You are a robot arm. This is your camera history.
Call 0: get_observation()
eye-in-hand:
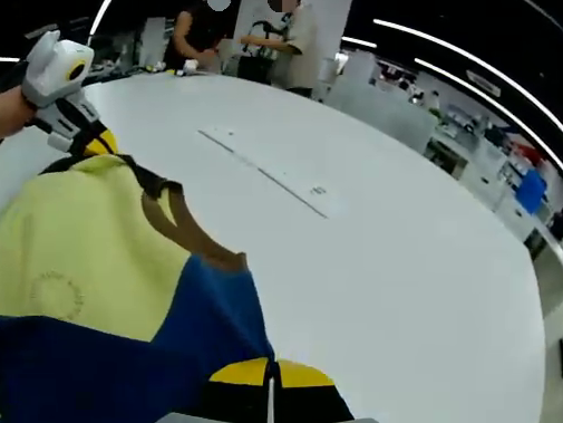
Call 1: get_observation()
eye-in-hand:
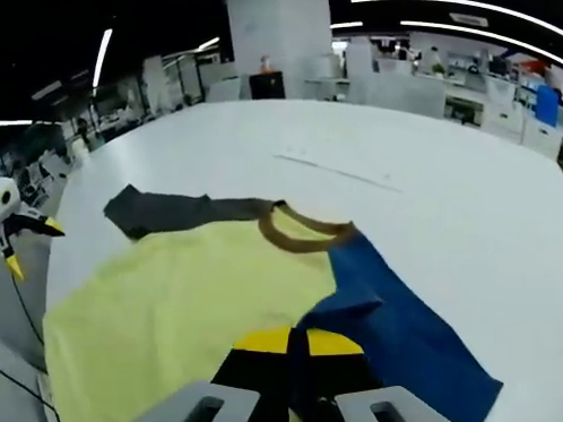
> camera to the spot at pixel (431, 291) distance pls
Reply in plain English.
Roughly 19.6 centimetres from the viewpoint.
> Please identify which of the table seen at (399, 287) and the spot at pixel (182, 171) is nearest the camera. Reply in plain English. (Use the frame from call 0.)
The nearer one is the table seen at (399, 287).
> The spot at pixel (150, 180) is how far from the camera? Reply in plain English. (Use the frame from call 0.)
About 20.9 centimetres from the camera.
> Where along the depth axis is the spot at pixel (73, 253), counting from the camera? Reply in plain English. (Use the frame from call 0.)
About 12.7 centimetres.
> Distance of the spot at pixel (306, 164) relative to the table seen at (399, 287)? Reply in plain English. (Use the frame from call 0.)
It's about 21.8 centimetres.
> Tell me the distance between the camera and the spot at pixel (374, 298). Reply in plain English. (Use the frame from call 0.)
Somewhere near 17.8 centimetres.
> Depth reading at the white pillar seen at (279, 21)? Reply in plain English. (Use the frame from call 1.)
About 233.2 centimetres.
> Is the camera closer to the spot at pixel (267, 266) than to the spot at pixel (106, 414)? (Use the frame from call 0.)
no
